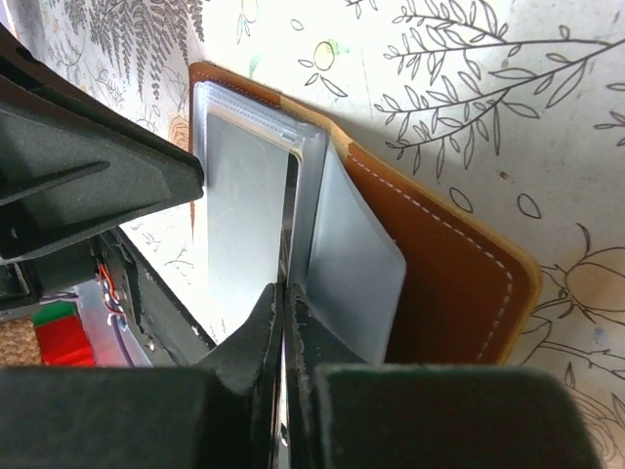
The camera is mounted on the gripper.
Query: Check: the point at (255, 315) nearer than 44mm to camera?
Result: no
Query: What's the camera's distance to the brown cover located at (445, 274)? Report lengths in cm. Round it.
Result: about 11cm
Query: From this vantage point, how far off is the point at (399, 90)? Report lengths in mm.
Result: about 107mm
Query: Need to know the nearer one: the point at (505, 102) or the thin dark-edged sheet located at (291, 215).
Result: the point at (505, 102)
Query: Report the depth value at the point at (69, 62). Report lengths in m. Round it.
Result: about 0.33m
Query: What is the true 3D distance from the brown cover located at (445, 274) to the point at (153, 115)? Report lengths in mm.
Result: about 188mm
